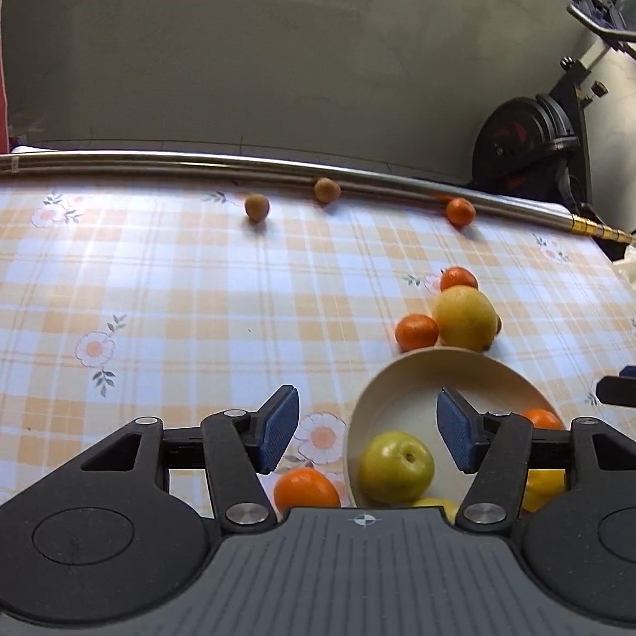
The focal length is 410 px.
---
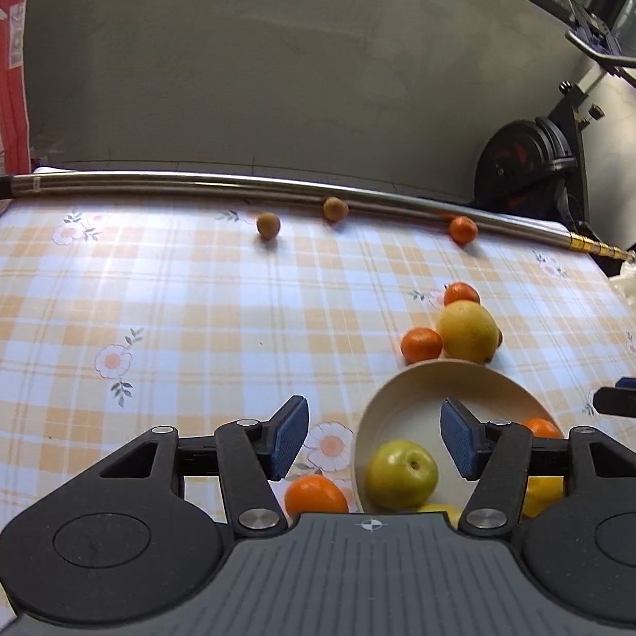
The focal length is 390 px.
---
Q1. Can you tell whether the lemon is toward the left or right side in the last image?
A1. right

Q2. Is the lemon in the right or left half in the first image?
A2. right

